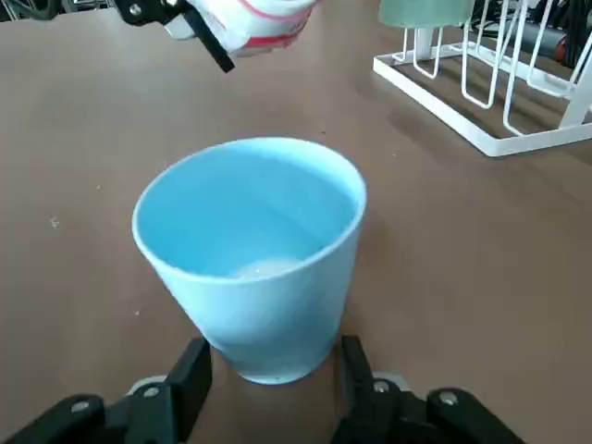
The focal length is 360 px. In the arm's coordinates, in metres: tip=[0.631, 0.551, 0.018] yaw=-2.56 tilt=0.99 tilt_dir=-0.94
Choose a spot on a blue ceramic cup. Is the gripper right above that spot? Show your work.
Blue ceramic cup: pixel (268, 314)
Spot straight below the gripper: (280, 361)
Error right in the picture ~ 0.005 m, after correcting for the viewing angle (in raw pixels, the point is left of the landing spot)
Error up in the picture ~ -0.023 m, after correcting for the viewing angle (in raw pixels, the point is above the landing spot)
Picture right, in the arm's axes = (cos(yaw), sin(yaw)) = (cos(-2.56), sin(-2.56)) = (-0.836, -0.549)
Picture up, in the arm's axes = (-sin(yaw), cos(yaw)) = (0.549, -0.836)
Move = error right * picture right + error up * picture up = 0.005 * (-0.836, -0.549) + (-0.023) * (0.549, -0.836) = (-0.017, 0.016) m
Goal = tip + move = (0.631, 0.551) + (-0.017, 0.016) = (0.614, 0.567) m
Distance to move = sqrt((-0.017)**2 + 0.016**2) = 0.023 m
Lined up (within 0.02 m)? 0.023 >= 0.02, so no
